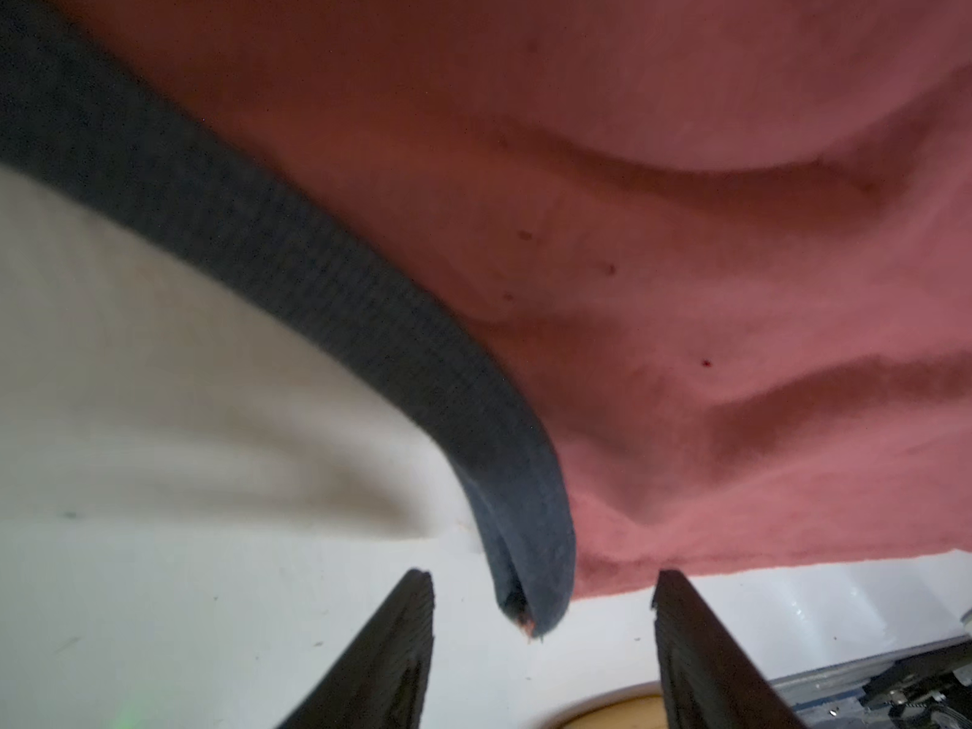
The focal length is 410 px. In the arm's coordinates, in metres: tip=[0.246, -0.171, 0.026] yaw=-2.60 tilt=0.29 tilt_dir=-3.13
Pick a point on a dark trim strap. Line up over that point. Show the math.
Dark trim strap: pixel (58, 112)
Going straight down, the gripper lands at: (535, 570)
Error right in the image ≈ -0.050 m
Error up in the image ≈ 0.091 m
Image right, in the arm's axes = (cos(yaw), sin(yaw)) = (cos(-2.60), sin(-2.60)) = (-0.857, -0.516)
Image up, in the arm's axes = (-sin(yaw), cos(yaw)) = (0.516, -0.857)
Move = error right × image right + error up × image up = -0.050 × (-0.857, -0.516) + 0.091 × (0.516, -0.857) = (0.090, -0.052) m
New position = tip + move = (0.246, -0.171) + (0.090, -0.052) = (0.336, -0.223) m
Distance to move = √(0.090² + (-0.052)²) = 0.104 m
Lined up before moving (within 0.02 m)? 0.104 ≥ 0.02, so no
